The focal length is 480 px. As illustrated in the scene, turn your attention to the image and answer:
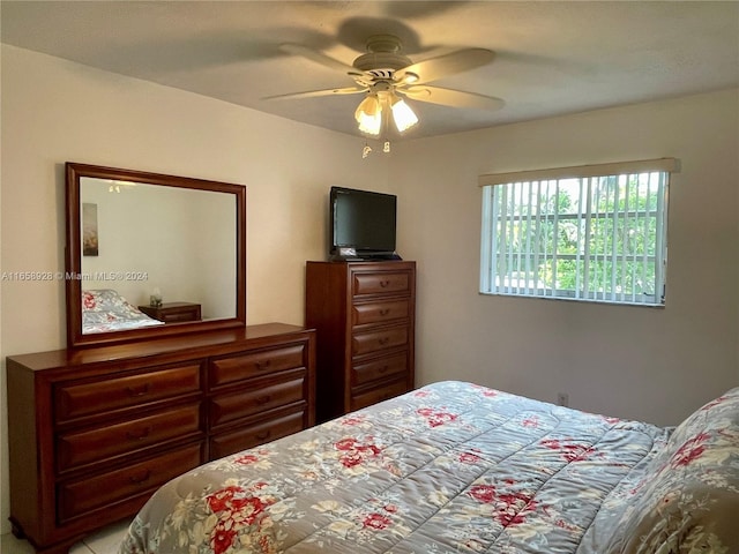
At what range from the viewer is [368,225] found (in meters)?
4.06

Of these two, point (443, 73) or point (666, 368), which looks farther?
point (666, 368)

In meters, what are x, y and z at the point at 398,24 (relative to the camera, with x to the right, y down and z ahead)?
(0.13, -1.08, 2.08)

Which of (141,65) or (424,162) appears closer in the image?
(141,65)

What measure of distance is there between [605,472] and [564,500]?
282 mm

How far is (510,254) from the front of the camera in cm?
388

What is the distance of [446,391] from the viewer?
2625 millimetres

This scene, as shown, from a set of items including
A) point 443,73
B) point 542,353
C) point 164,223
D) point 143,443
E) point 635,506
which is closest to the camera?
point 635,506

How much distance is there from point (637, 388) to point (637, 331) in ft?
1.25

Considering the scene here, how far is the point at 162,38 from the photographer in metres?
2.27

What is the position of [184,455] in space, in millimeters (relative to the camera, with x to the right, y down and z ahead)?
(-1008, 970, 2635)

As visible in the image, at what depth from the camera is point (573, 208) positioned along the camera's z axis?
3.54 metres

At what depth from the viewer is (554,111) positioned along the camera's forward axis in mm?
3414

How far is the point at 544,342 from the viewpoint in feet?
12.0

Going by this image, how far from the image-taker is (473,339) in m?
4.04

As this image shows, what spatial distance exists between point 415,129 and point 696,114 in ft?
6.31

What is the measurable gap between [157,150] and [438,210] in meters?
2.29

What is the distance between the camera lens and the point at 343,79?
278 centimetres

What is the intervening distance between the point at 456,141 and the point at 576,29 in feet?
6.52

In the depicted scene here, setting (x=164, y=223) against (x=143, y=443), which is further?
(x=164, y=223)

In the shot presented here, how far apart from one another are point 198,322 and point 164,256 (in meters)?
0.48

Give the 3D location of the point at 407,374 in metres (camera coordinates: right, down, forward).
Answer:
(0.33, 0.87, 4.30)

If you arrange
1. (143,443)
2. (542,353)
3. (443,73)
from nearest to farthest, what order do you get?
(443,73)
(143,443)
(542,353)
